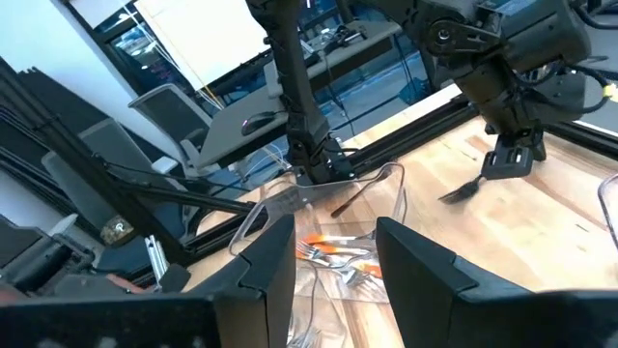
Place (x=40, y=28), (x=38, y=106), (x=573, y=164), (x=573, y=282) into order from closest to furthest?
1. (x=573, y=282)
2. (x=573, y=164)
3. (x=38, y=106)
4. (x=40, y=28)

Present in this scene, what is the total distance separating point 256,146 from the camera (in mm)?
1020

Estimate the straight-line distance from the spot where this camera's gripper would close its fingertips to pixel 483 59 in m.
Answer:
0.34

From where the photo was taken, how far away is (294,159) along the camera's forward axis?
0.62 m

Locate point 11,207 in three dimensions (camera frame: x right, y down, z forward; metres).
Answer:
(-2.156, 0.240, 2.197)

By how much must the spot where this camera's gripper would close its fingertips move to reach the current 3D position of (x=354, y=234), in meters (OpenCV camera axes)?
(0.056, 0.082, 0.410)

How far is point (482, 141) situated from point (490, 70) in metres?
0.23

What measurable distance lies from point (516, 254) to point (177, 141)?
2.23 metres

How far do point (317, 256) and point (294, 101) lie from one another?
0.27 m

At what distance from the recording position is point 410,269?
0.08 metres

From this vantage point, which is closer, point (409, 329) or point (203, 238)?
point (409, 329)

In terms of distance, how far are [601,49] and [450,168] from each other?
7.946ft

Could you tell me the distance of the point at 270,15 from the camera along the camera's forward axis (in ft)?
1.46

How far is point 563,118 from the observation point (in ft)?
1.20

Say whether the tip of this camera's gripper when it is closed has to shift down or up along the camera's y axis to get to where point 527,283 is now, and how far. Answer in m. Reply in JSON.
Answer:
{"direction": "down", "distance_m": 0.102}

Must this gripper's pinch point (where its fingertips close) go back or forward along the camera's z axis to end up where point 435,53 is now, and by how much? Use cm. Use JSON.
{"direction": "forward", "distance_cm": 25.4}

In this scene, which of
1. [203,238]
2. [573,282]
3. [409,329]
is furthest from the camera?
[203,238]

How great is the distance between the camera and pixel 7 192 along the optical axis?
7.288 ft

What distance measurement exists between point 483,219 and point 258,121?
0.76 meters

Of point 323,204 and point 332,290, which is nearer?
point 332,290

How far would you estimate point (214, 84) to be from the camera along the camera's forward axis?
310.9cm

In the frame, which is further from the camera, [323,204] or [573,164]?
[323,204]

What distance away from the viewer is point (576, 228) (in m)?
0.36

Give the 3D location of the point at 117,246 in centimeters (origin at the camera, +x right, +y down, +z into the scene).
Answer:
(-109.7, 40.2, 172.1)

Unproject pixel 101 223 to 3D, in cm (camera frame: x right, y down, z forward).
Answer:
(-123.3, 29.1, 179.3)

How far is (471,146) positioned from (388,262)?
54.2cm

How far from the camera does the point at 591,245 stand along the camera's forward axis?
13.33 inches
